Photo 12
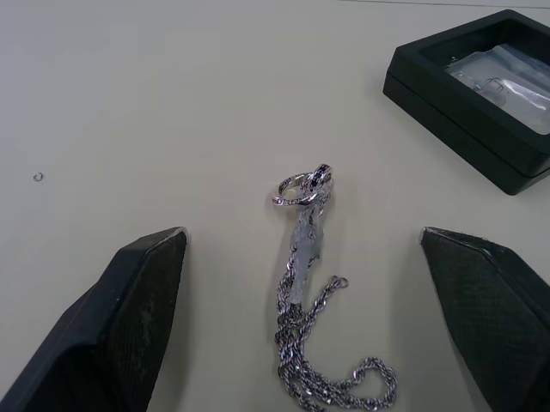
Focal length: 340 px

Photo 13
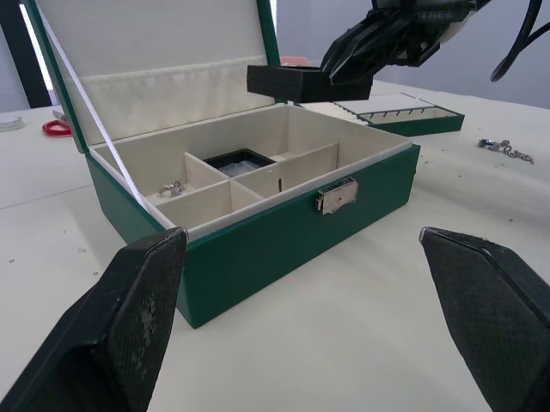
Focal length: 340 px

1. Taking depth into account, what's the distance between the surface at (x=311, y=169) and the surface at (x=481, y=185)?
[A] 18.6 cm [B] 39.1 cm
A
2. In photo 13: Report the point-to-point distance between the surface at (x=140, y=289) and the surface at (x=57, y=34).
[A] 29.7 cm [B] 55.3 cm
A
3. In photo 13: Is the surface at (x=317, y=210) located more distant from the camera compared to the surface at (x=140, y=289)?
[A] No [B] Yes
B
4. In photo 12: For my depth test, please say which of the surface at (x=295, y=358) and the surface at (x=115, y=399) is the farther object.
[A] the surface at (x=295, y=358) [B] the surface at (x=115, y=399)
A
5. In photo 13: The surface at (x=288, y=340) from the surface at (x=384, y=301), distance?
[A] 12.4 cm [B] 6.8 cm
B
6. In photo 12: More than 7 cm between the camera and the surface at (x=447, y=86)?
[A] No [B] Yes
B
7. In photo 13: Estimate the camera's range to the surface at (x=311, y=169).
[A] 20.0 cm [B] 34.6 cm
B
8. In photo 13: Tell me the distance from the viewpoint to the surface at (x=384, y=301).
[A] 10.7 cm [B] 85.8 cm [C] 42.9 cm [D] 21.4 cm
D
